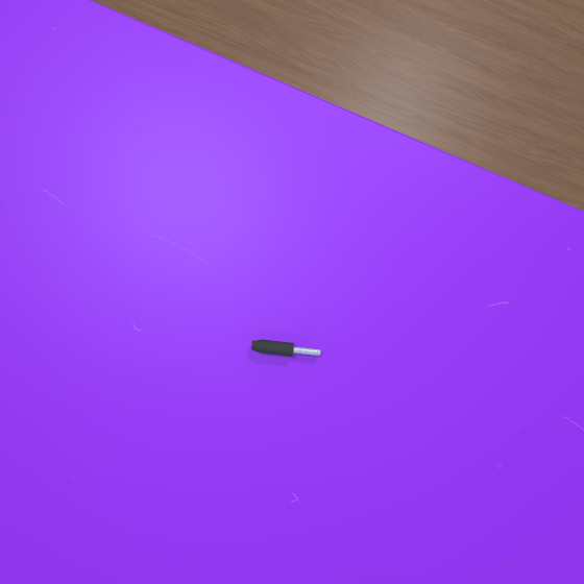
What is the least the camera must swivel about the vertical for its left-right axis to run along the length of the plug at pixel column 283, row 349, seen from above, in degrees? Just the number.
6
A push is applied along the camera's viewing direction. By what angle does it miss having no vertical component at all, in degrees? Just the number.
88
